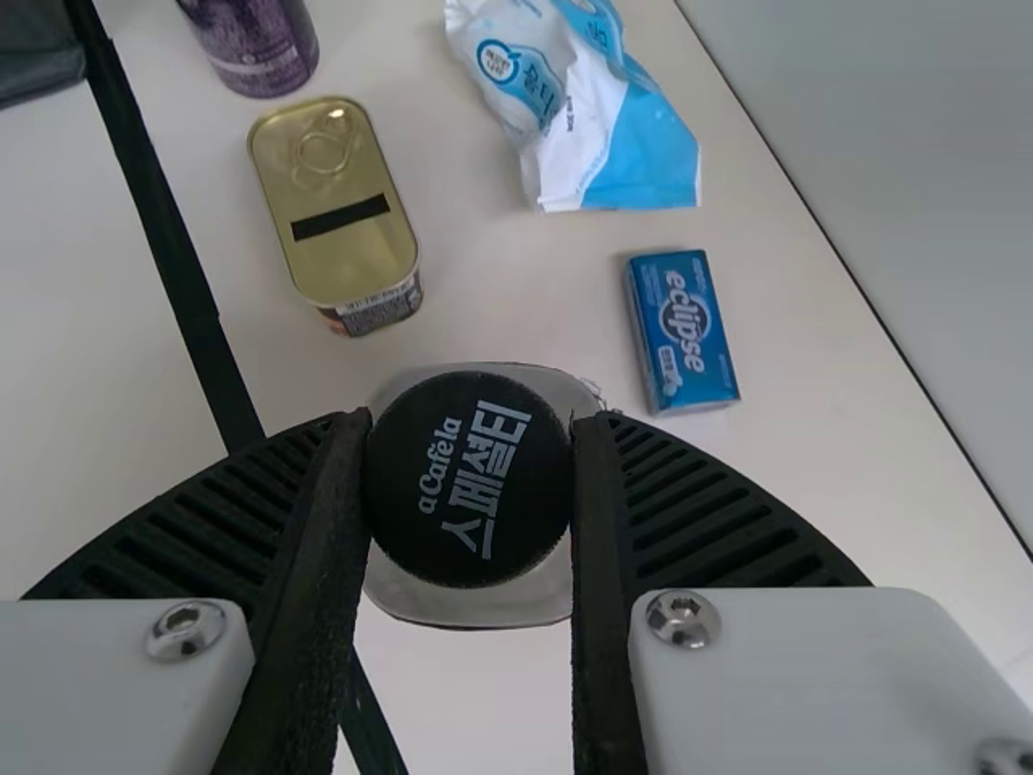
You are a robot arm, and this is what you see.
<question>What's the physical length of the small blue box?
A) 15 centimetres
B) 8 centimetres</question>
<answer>B) 8 centimetres</answer>
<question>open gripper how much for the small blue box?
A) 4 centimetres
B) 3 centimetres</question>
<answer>A) 4 centimetres</answer>
